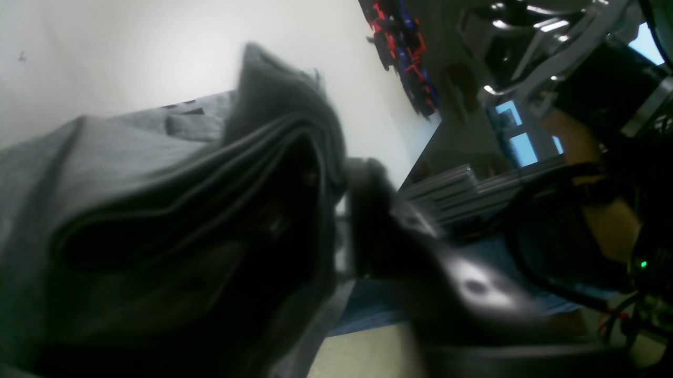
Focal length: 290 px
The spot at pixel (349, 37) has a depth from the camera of 52.0 cm.
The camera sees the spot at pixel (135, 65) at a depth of 19.6 cm.
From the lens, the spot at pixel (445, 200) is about 71.9 cm away.
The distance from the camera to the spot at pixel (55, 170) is 13.1 cm.
